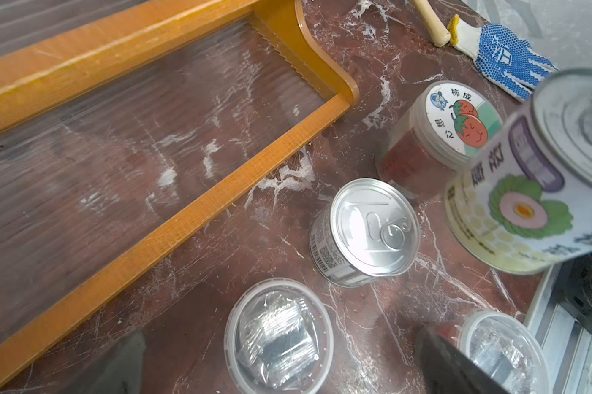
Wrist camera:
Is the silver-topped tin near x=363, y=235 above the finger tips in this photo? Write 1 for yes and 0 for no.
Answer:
1
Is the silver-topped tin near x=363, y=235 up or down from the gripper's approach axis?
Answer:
down
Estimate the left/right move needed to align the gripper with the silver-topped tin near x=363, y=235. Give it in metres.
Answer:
right 0.07 metres
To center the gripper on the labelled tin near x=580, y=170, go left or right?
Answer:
right
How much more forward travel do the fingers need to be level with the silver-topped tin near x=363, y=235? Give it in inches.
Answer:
5 inches
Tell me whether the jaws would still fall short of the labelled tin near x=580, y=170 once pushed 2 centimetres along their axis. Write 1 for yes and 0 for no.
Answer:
1
